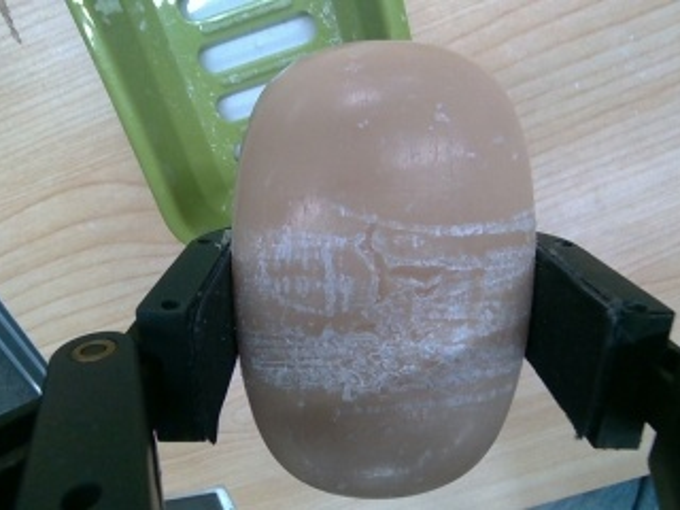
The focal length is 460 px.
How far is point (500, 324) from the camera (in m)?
0.076
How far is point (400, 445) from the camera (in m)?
0.077
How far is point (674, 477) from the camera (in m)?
0.064
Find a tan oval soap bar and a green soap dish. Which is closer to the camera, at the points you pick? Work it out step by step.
Tan oval soap bar: pixel (383, 236), depth ≈ 6.8 cm
Green soap dish: pixel (190, 56), depth ≈ 16.2 cm
Compare the depths: 6.8 < 16.2
Closer: tan oval soap bar
